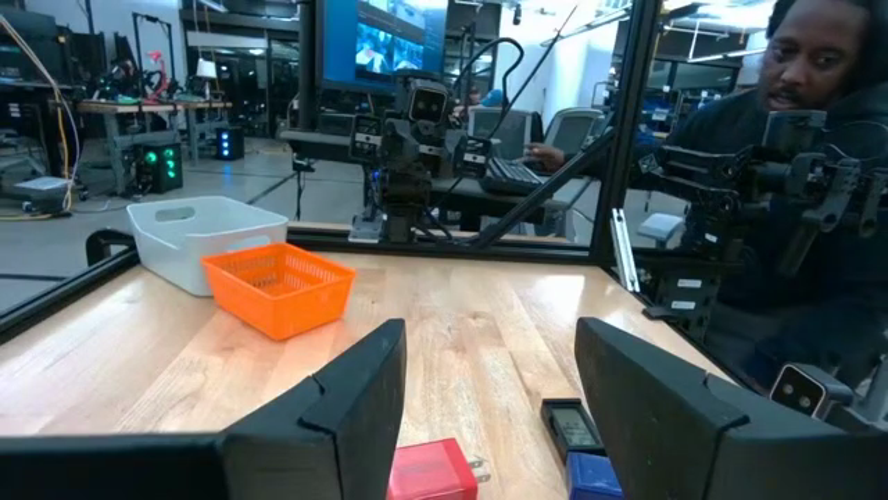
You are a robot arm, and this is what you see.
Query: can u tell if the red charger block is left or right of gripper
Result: left
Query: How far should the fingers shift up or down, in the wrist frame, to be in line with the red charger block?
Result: down 17 cm
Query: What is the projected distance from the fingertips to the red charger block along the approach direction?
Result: approximately 12 cm
